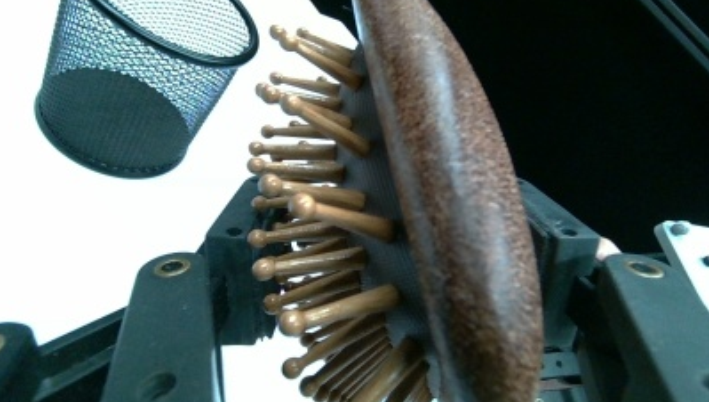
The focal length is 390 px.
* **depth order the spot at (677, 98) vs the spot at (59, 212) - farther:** spot at (677, 98)
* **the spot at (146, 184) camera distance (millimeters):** 233
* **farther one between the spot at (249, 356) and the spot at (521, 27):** spot at (521, 27)
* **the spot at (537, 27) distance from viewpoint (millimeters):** 1055
